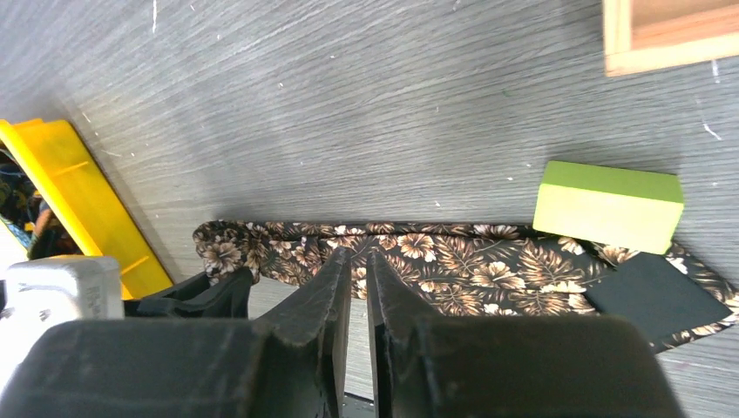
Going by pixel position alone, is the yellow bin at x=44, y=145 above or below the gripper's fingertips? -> The yellow bin at x=44, y=145 appears above the gripper's fingertips in the picture.
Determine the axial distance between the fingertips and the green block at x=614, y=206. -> Approx. 1.5 centimetres.
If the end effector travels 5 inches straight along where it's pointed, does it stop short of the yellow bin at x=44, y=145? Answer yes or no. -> Yes
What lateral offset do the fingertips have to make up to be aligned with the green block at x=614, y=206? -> Maybe 10.3 centimetres right.
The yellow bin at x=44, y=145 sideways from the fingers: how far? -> It comes to 31.8 centimetres left.
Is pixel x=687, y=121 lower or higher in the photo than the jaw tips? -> Pixel x=687, y=121 is higher in the photo.
